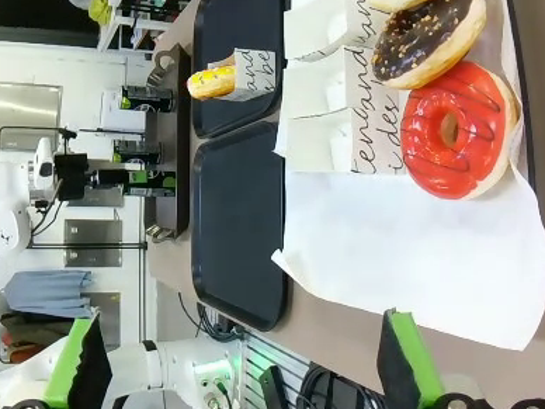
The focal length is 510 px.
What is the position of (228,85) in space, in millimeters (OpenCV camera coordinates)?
(-54, -148, 617)

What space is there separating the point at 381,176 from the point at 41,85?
126.71 inches

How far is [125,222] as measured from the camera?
10.728ft

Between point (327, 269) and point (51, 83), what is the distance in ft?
10.412

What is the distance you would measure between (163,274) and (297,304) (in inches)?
23.12

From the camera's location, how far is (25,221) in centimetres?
85.2

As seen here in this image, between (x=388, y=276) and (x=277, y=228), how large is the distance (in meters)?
0.231

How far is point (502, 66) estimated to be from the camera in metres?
0.302

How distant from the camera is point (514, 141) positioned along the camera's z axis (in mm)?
290

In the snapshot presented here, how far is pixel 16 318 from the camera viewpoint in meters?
2.943

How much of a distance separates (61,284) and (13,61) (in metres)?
1.535

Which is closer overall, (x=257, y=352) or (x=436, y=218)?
(x=436, y=218)

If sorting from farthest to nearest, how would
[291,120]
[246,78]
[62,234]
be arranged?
[62,234], [246,78], [291,120]

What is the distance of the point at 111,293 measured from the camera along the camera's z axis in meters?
3.211

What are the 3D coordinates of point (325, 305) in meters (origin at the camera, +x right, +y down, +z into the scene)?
(0.057, 0.107, 0.533)

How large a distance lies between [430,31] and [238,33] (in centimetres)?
47.4

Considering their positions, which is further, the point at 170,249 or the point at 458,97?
the point at 170,249

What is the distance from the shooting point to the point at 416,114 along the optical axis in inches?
13.59

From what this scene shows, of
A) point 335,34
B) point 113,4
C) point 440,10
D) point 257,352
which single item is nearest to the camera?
point 440,10

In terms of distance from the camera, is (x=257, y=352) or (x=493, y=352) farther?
(x=257, y=352)

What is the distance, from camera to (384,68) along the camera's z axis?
13.47 inches

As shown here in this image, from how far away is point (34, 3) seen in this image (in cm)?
311.3

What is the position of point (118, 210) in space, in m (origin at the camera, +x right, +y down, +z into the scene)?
(-1.014, 0.042, 3.259)
